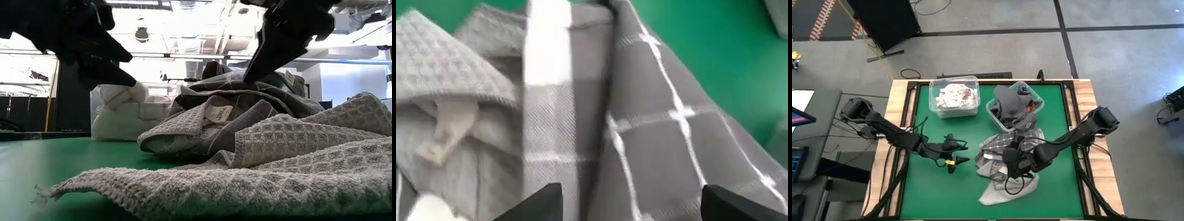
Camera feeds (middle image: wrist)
**Question:** Looking down the gripper's axis, how far ahead of the tips is the checked towel at (x=653, y=210)?
**Answer:** Something like 0.6 cm.

**Question:** To line the hand up with the checked towel at (x=653, y=210), how far left or right, and how far up or down?
**Answer:** That's 0.6 cm to the right and 0.9 cm down.

